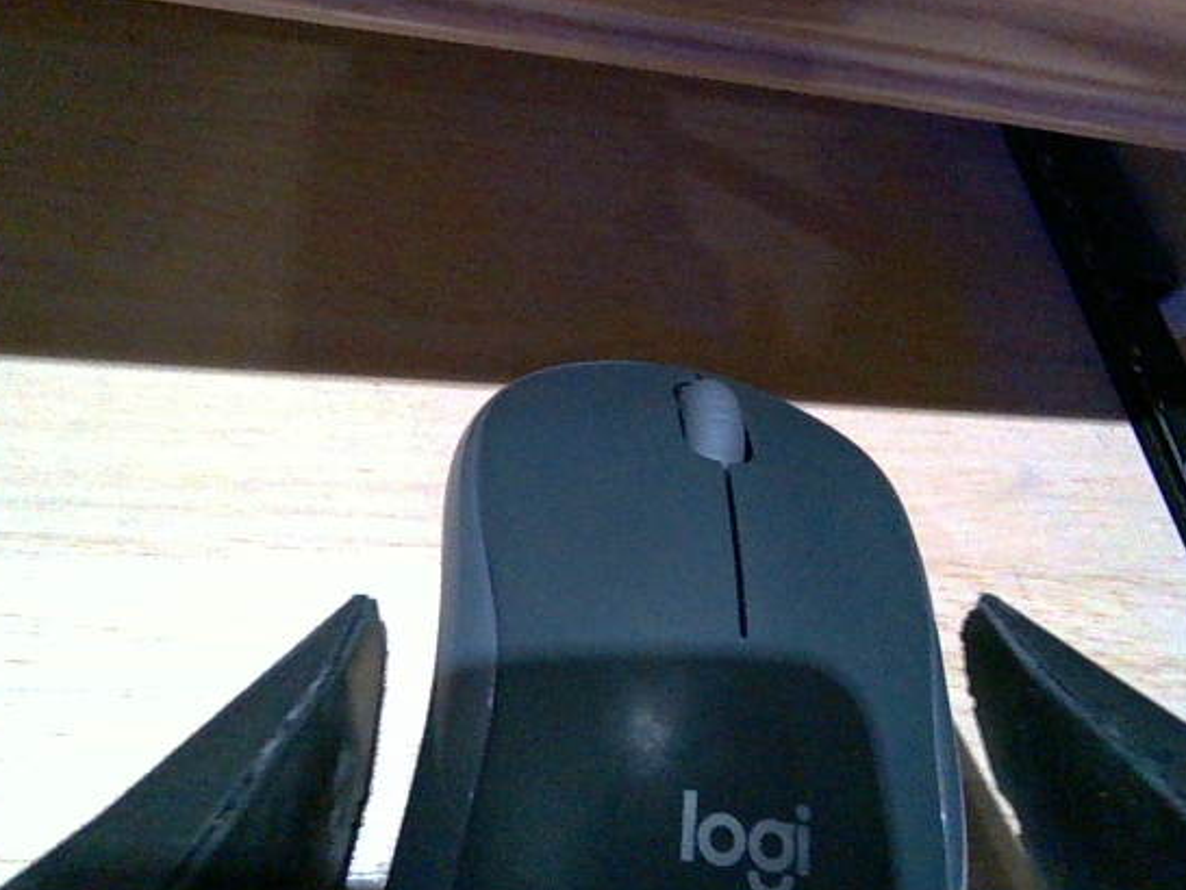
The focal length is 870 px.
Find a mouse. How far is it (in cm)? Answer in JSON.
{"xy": [689, 741], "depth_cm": 7.4}
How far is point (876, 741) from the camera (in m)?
0.080
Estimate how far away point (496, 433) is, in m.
0.104
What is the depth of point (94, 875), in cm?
6.0
